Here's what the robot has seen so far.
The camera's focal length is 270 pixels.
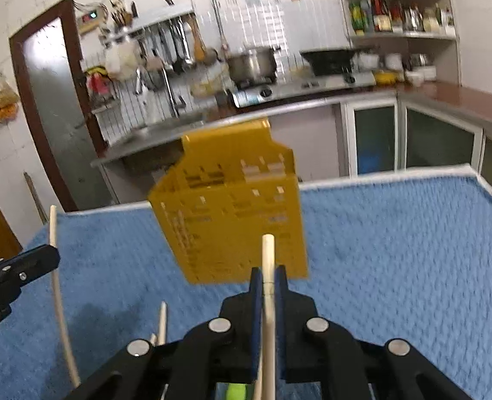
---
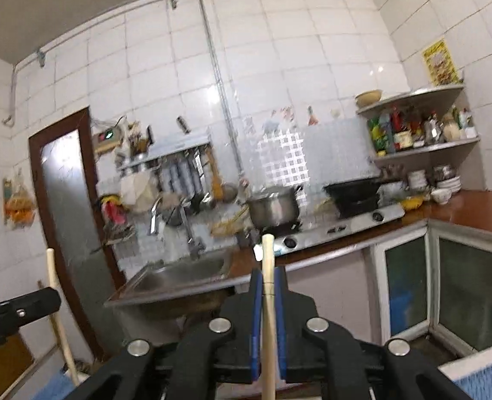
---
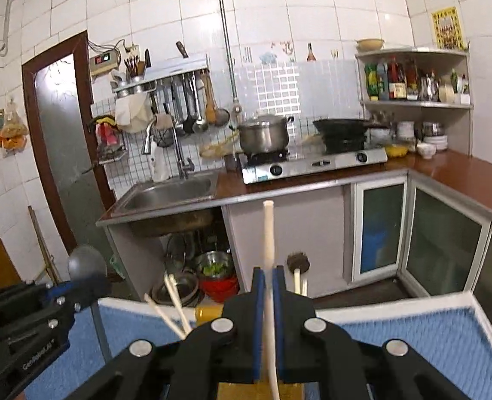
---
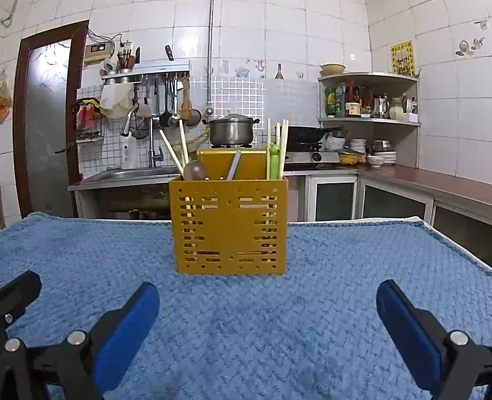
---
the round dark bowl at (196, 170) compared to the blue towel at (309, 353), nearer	the blue towel
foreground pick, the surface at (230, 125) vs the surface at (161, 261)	the surface at (161, 261)
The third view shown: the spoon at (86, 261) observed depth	18 centimetres
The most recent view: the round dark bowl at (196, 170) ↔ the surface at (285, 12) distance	189 centimetres
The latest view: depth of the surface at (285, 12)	163 centimetres
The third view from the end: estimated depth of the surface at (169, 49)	151 centimetres
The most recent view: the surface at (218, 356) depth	21 centimetres
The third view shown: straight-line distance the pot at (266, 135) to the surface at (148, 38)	100 centimetres
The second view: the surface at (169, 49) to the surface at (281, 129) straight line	93 centimetres
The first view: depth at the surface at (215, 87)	151 centimetres
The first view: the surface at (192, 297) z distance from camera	30 centimetres
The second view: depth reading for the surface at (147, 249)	158 centimetres
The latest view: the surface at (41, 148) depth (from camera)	151 centimetres
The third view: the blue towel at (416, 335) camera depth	34 centimetres
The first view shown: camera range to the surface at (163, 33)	129 centimetres
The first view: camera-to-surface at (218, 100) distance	150 centimetres
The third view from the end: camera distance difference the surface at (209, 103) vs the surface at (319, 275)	47 centimetres
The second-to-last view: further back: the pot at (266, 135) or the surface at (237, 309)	the pot at (266, 135)
